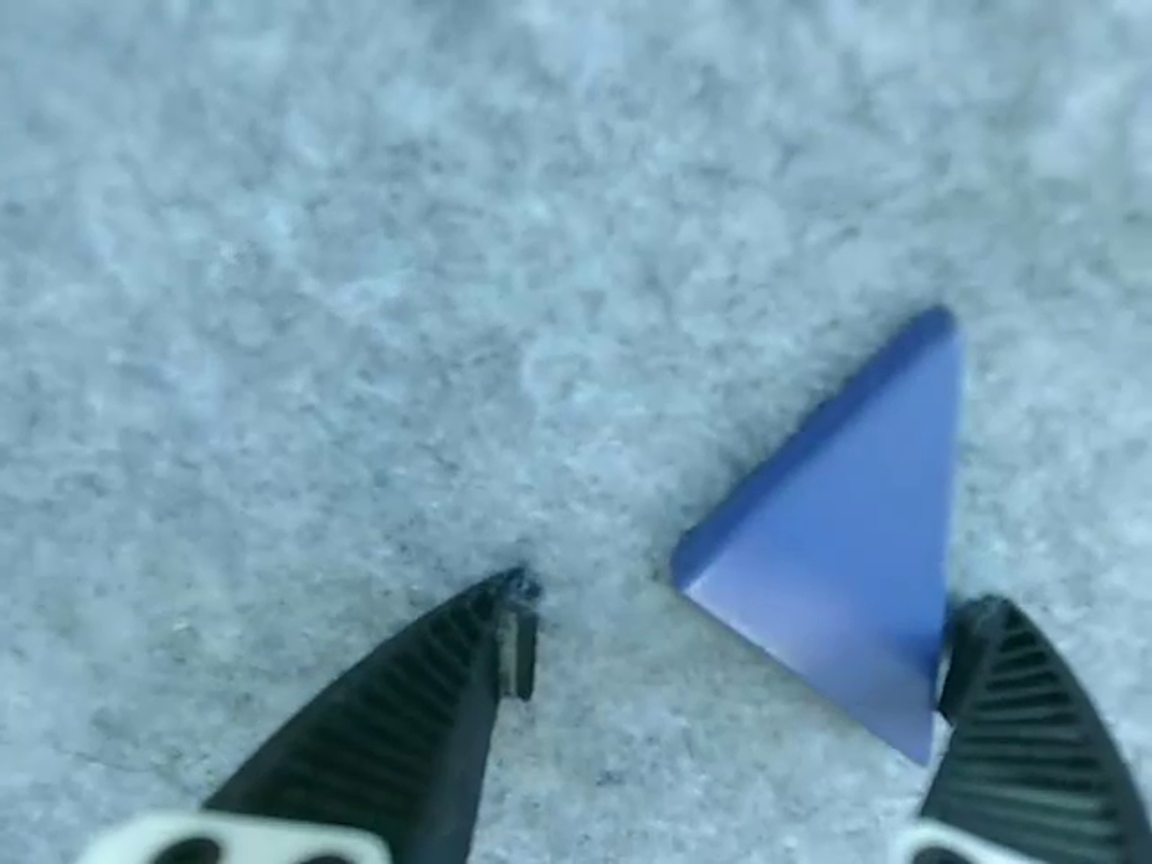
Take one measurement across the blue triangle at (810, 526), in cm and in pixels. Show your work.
Real size ≈ 2.9 cm
Edge pixels: (705, 520), (947, 536)
Size in the image = sqrt((947 - 705)^2 + (536 - 520)^2) = 243 px
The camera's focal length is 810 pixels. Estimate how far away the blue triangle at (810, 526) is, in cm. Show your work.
Depth = focal length * real size / size in the image = 810 * 2.9 / 243 = 9.7 cm
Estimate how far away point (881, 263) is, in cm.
9.3
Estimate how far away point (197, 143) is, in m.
0.091
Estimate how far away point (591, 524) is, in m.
0.109
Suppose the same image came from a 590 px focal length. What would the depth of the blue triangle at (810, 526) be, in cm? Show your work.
Depth = focal length * real size / size in the image = 590 * 2.9 / 243 = 7.0 cm
